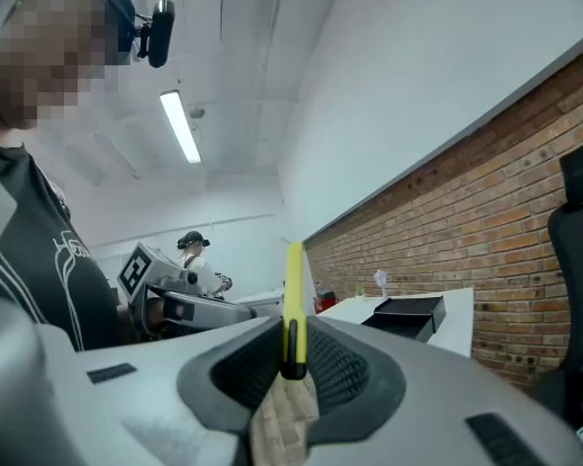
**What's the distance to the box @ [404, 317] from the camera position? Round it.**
I'd say 48 cm.

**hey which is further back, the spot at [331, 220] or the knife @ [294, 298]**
The spot at [331, 220] is farther.

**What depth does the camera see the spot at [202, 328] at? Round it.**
Close to 16 cm.

